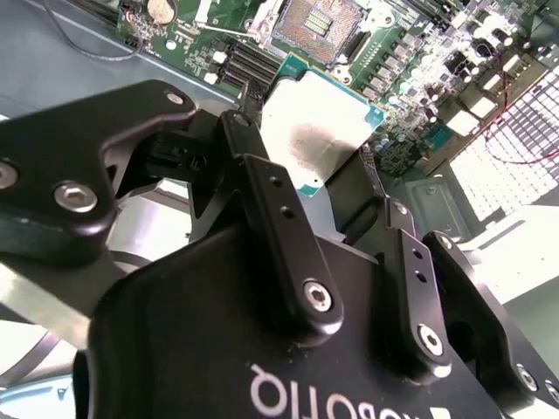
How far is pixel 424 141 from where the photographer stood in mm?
345

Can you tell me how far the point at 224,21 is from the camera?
10.86 inches

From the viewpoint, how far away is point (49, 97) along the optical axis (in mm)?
213

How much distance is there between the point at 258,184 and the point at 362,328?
4.3cm

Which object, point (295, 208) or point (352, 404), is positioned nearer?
point (352, 404)

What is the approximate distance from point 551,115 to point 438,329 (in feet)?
0.852

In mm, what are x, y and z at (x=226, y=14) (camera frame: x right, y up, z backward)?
(-40, 154, -272)

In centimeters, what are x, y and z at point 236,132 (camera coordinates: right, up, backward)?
(-1.3, 2.5, -11.3)

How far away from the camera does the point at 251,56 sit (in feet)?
0.953

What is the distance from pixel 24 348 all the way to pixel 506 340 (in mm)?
329

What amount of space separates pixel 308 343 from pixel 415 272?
4.4 cm

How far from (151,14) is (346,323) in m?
0.287

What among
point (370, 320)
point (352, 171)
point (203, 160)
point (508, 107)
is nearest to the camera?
point (370, 320)

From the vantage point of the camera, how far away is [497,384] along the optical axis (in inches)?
3.49

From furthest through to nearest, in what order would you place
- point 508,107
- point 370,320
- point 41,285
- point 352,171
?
1. point 508,107
2. point 352,171
3. point 370,320
4. point 41,285

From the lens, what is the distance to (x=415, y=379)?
73 mm

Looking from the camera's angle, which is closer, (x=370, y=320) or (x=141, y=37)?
(x=370, y=320)

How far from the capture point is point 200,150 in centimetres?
11.2

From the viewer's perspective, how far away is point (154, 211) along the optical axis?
40.8cm

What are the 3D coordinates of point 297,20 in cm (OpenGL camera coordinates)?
(1.6, 14.8, -27.0)

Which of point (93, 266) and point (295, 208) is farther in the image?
point (295, 208)

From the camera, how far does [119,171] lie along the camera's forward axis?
89 mm

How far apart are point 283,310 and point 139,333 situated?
0.026 metres
